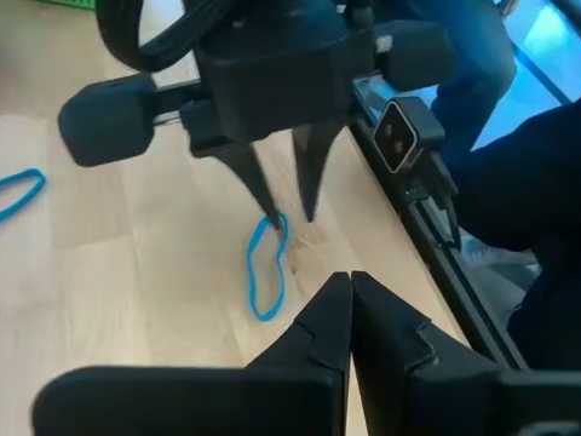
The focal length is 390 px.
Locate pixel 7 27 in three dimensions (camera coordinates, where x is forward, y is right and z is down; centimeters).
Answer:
(36.5, -25.4, -17.1)

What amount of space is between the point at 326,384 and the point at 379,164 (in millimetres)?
297

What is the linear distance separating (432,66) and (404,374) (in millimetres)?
170

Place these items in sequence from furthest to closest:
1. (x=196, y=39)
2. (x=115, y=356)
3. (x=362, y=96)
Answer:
(x=362, y=96) > (x=115, y=356) > (x=196, y=39)

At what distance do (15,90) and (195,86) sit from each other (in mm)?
217

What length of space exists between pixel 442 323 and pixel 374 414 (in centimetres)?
20.0

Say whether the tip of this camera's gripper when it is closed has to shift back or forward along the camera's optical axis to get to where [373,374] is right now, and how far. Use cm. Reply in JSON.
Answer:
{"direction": "back", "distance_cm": 3.1}

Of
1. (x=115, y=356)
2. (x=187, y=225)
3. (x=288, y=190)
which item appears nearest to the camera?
(x=115, y=356)

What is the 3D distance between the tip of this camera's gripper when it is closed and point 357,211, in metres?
0.194

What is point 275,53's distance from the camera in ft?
0.448

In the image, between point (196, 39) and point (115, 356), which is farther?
point (115, 356)

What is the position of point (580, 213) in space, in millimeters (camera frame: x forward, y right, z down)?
(672, 521, -8)

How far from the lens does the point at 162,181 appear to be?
0.292m

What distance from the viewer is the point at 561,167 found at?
0.687m

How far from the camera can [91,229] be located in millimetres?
264

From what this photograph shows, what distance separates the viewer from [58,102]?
12.67 inches

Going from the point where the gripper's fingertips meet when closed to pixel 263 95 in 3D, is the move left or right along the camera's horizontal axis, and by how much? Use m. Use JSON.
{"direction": "left", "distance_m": 0.026}

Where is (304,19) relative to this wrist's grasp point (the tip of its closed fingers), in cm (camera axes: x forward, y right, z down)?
(3.2, -1.1, -9.1)

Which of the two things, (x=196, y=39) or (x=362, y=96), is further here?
(x=362, y=96)

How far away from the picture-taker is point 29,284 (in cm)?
24.0

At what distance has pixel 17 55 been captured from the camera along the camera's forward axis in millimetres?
346

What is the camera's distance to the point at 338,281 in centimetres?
9.7

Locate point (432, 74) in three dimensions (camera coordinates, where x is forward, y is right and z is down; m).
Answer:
(0.190, 0.070, -0.071)

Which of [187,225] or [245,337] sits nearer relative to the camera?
[245,337]

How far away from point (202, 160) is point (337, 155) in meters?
0.109

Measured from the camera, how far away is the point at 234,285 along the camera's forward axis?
0.254m

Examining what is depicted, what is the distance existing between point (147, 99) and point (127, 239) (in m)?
0.111
